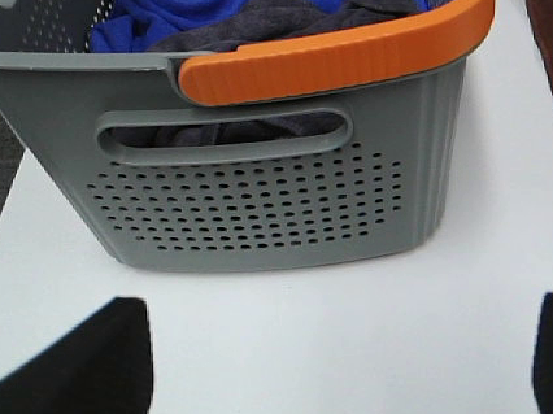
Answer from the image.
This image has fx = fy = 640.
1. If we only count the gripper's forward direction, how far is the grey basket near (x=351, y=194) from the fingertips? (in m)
0.228
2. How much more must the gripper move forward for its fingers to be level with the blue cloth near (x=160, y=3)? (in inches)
14.9
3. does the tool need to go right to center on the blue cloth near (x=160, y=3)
No
